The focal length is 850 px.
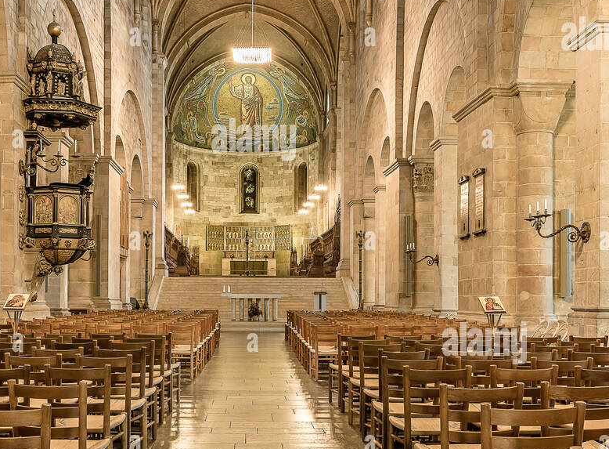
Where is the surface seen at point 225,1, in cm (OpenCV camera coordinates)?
(-323, -910, 3403)

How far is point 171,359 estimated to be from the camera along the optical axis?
9.56 m

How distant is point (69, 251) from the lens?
13.0 metres

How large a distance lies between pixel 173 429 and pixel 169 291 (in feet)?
72.1

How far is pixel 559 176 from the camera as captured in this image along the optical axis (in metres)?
14.3

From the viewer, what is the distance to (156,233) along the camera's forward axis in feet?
101

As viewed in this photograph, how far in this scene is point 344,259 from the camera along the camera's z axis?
1151 inches

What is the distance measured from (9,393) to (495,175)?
33.2 feet

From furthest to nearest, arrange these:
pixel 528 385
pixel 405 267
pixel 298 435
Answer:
pixel 405 267
pixel 298 435
pixel 528 385

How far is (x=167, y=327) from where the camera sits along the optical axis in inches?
457

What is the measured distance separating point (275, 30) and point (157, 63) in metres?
9.27

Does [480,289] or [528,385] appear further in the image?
[480,289]

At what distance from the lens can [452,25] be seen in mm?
16117

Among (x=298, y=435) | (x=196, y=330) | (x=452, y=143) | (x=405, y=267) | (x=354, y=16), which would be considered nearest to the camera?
(x=298, y=435)

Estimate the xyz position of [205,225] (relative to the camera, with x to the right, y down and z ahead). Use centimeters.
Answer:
(-497, 4, 4232)

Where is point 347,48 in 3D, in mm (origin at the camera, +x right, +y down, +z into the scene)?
(1528, -6200, 29683)

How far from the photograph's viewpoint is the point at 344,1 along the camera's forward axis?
28573mm

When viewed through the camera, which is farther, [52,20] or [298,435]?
[52,20]

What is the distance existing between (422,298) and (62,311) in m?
8.32

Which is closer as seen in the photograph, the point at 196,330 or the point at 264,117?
the point at 196,330

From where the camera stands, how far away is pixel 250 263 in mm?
40467

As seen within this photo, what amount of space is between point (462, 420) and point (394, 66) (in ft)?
60.6

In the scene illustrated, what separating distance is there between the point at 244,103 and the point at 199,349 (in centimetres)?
3094
